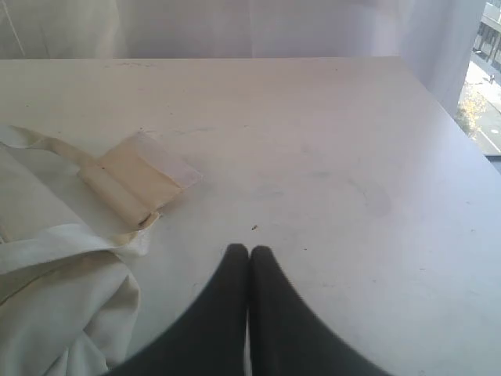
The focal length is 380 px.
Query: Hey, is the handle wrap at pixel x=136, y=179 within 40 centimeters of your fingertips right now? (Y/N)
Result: Y
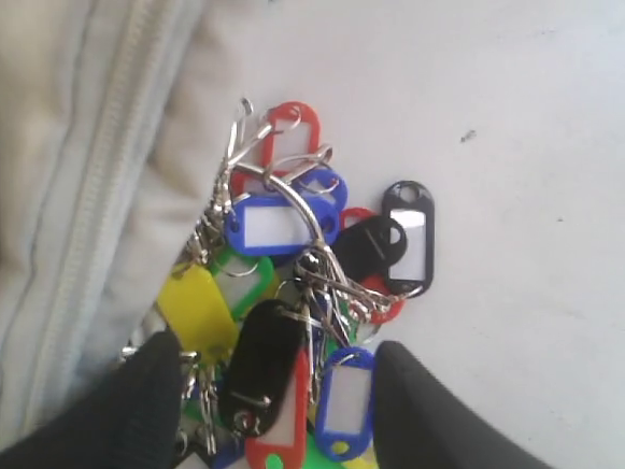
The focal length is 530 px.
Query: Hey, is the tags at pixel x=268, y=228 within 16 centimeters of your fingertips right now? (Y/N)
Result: Y
